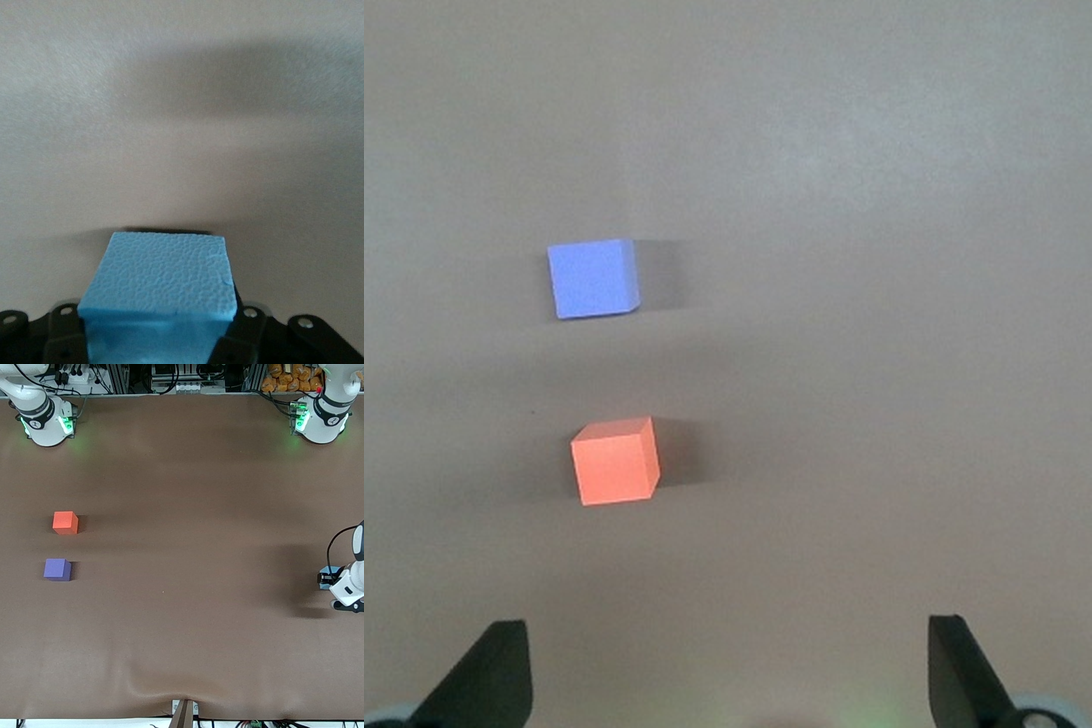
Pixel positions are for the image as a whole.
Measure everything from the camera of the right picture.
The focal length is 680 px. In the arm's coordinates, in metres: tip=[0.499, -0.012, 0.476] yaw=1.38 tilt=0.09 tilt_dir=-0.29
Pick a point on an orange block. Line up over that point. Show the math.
Orange block: at (613, 463)
Spot straight below the gripper: (762, 342)
Gap right in the image ≈ -0.130 m
Gap up in the image ≈ -0.094 m
Image right, in the arm's axes = (cos(yaw), sin(yaw)) = (cos(1.38), sin(1.38)) = (0.190, 0.982)
Image up, in the arm's axes = (-sin(yaw), cos(yaw)) = (-0.982, 0.190)
Move = gap right × image right + gap up × image up = -0.130 × (0.190, 0.982) + (-0.094) × (-0.982, 0.190) = (0.068, -0.146) m
Target = tip + move = (0.499, -0.012) + (0.068, -0.146) = (0.567, -0.158) m
Length of the move = √(0.068² + (-0.146)²) = 0.161 m
Lined up before the move (within 0.02 m)? 0.161 ≥ 0.02, so no
